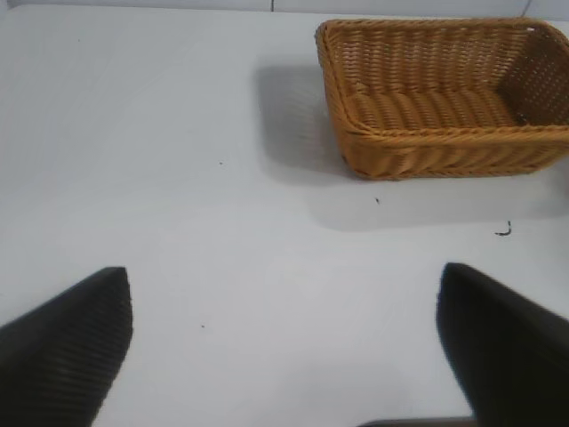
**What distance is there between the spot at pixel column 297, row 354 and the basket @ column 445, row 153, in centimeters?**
Roughly 21.1 cm

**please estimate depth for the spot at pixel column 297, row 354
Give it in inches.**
Roughly 13.3 in

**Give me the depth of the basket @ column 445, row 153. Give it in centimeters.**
Roughly 40.1 cm

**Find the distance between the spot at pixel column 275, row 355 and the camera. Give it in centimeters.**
Roughly 33.6 cm

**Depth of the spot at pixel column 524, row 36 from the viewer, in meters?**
Roughly 0.490 m

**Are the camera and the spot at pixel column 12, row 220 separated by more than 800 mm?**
No

